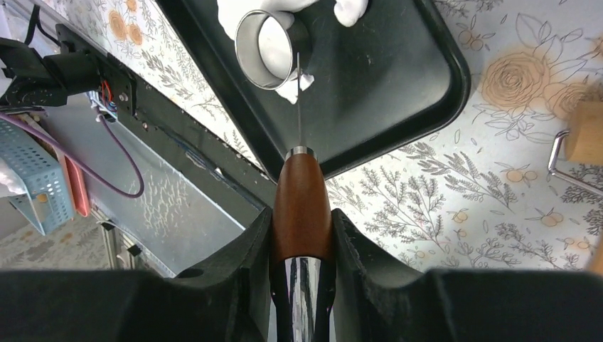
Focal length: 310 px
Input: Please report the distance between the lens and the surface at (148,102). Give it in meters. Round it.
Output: 0.49 meters
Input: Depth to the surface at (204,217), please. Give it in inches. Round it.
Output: 22 inches
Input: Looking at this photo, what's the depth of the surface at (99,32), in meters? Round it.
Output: 0.48 meters
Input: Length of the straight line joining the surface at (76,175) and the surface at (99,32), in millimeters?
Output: 457 millimeters
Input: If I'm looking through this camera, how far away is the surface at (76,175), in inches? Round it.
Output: 31 inches
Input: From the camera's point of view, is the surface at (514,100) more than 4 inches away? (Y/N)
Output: Y
